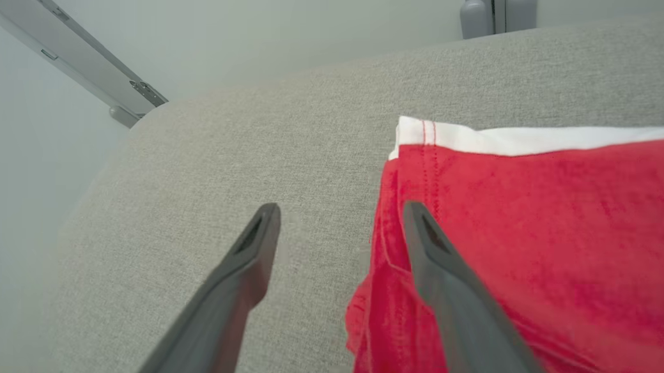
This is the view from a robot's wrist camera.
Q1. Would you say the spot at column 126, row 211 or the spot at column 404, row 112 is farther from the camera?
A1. spot at column 126, row 211

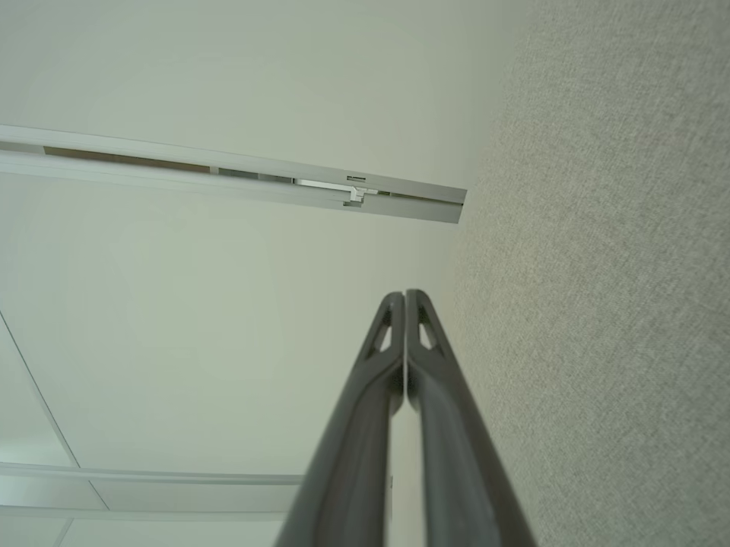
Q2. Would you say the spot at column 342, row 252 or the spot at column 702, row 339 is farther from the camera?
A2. spot at column 342, row 252

